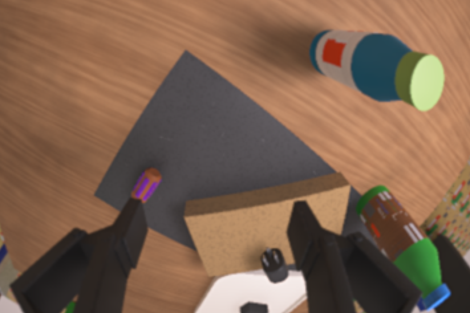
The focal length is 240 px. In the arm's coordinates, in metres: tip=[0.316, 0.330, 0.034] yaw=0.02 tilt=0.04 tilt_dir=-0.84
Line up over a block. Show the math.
Block: pixel (254, 309)
Where the gripper would land: (215, 127)
Error right in the image ≈ 0.076 m
Error up in the image ≈ -0.362 m
Image right, in the arm's axes = (cos(yaw), sin(yaw)) = (cos(0.02), sin(0.02)) = (1.000, 0.020)
Image up, in the arm's axes = (-sin(yaw), cos(yaw)) = (-0.020, 1.000)
Move = error right × image right + error up × image up = 0.076 × (1.000, 0.020) + (-0.362) × (-0.020, 1.000) = (0.083, -0.360) m
Goal = tip + move = (0.316, 0.330) + (0.083, -0.360) = (0.399, -0.030) m
Length of the move = √(0.083² + (-0.360)²) = 0.369 m
Lined up already (within 0.02 m)? 0.369 ≥ 0.02, so no
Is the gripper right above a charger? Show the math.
Charger: pixel (274, 265)
Where the gripper would land: (215, 127)
Error right in the image ≈ 0.068 m
Error up in the image ≈ -0.146 m
Image right, in the arm's axes = (cos(yaw), sin(yaw)) = (cos(0.02), sin(0.02)) = (1.000, 0.020)
Image up, in the arm's axes = (-sin(yaw), cos(yaw)) = (-0.020, 1.000)
Move = error right × image right + error up × image up = 0.068 × (1.000, 0.020) + (-0.146) × (-0.020, 1.000) = (0.071, -0.145) m
Goal = tip + move = (0.316, 0.330) + (0.071, -0.145) = (0.387, 0.185) m
Length of the move = √(0.071² + (-0.145)²) = 0.161 m
Lined up (within 0.02 m)? 0.161 ≥ 0.02, so no
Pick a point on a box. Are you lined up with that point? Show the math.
Box: pixel (260, 222)
Where the gripper would land: (215, 127)
Error right in the image ≈ 0.050 m
Error up in the image ≈ -0.098 m
Image right, in the arm's axes = (cos(yaw), sin(yaw)) = (cos(0.02), sin(0.02)) = (1.000, 0.020)
Image up, in the arm's axes = (-sin(yaw), cos(yaw)) = (-0.020, 1.000)
Move = error right × image right + error up × image up = 0.050 × (1.000, 0.020) + (-0.098) × (-0.020, 1.000) = (0.052, -0.097) m
Goal = tip + move = (0.316, 0.330) + (0.052, -0.097) = (0.368, 0.233) m
Length of the move = √(0.052² + (-0.097)²) = 0.110 m
Lined up (within 0.02 m)? 0.110 ≥ 0.02, so no
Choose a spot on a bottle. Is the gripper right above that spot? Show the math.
Bottle: pixel (379, 66)
Where the gripper would land: (215, 127)
Error right in the image ≈ 0.092 m
Error up in the image ≈ 0.078 m
Image right, in the arm's axes = (cos(yaw), sin(yaw)) = (cos(0.02), sin(0.02)) = (1.000, 0.020)
Image up, in the arm's axes = (-sin(yaw), cos(yaw)) = (-0.020, 1.000)
Move = error right × image right + error up × image up = 0.092 × (1.000, 0.020) + 0.078 × (-0.020, 1.000) = (0.090, 0.080) m
Goal = tip + move = (0.316, 0.330) + (0.090, 0.080) = (0.406, 0.410) m
Length of the move = √(0.090² + 0.080²) = 0.120 m
Lined up (within 0.02 m)? 0.120 ≥ 0.02, so no
